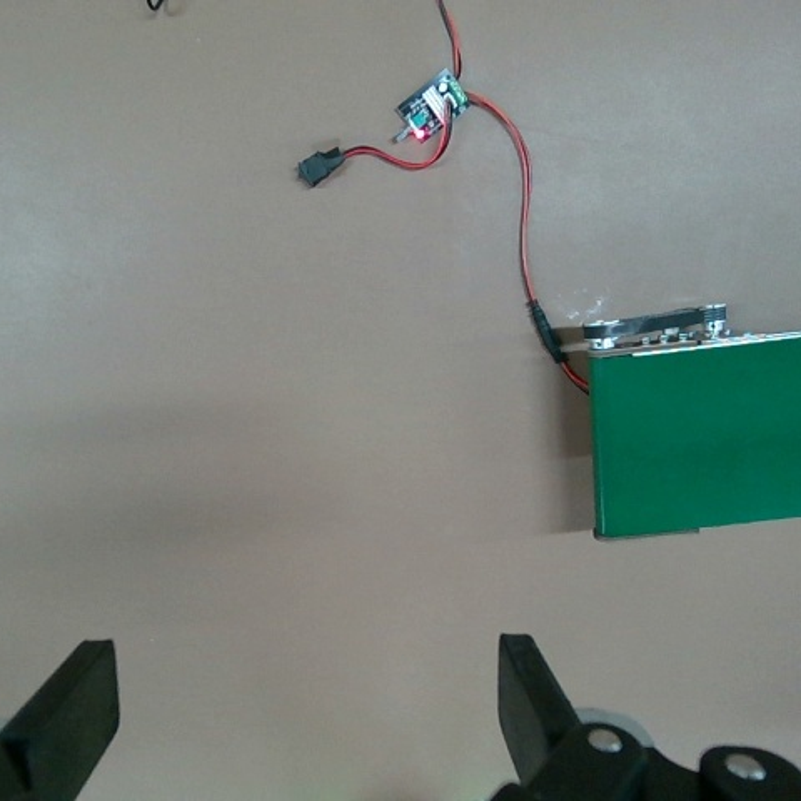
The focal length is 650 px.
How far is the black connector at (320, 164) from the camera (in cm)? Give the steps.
Physical size ≈ 3.8 cm
Edge pixels: (301, 178), (339, 152)
Apparent size = √((339 - 301)² + (178 - 152)²) = 46 px
Distance = focal length × physical size / apparent size = 650 × 3.8 / 46 = 53.7 cm
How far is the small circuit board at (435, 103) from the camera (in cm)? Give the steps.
Physical size ≈ 5.7 cm
Edge pixels: (401, 130), (459, 86)
Apparent size = √((459 - 401)² + (130 - 86)²) = 73 px
Distance = focal length × physical size / apparent size = 650 × 5.7 / 73 = 50.8 cm
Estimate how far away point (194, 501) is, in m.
0.599
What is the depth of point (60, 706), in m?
0.120
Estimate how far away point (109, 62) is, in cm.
52.4
